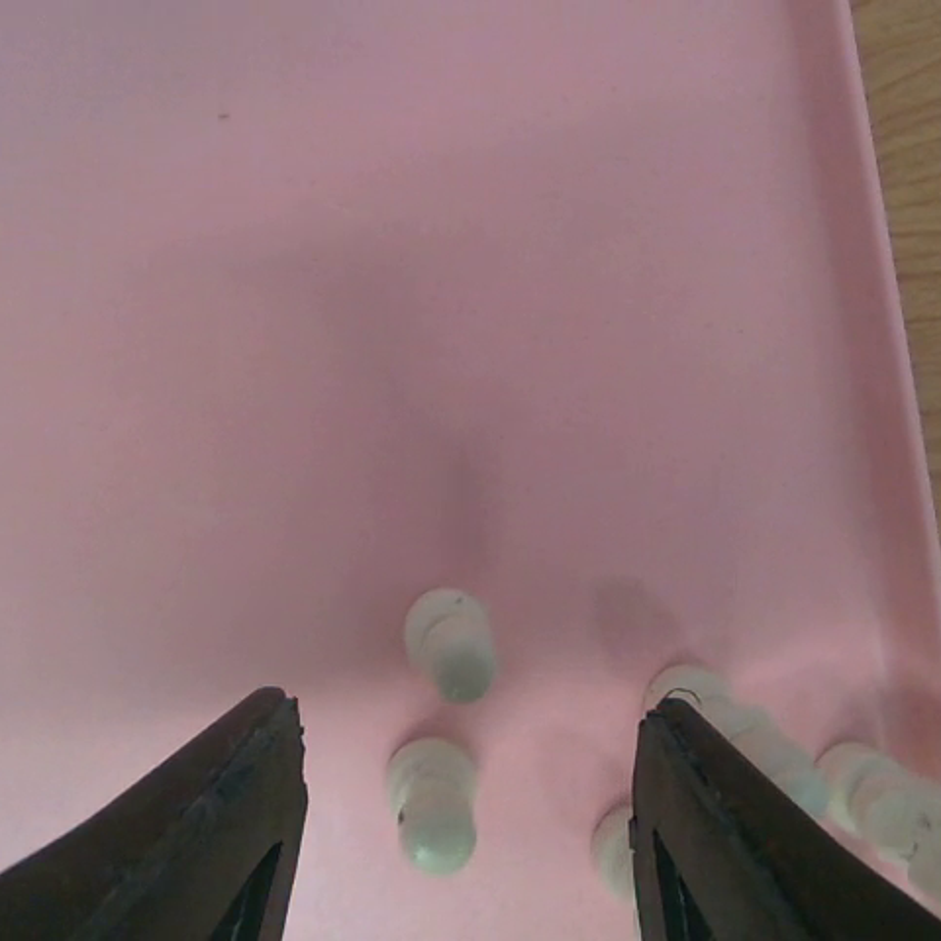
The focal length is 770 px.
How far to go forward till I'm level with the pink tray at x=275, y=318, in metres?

0.062 m more.

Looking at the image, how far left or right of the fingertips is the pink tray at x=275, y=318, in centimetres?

Around 3.6 cm to the left.

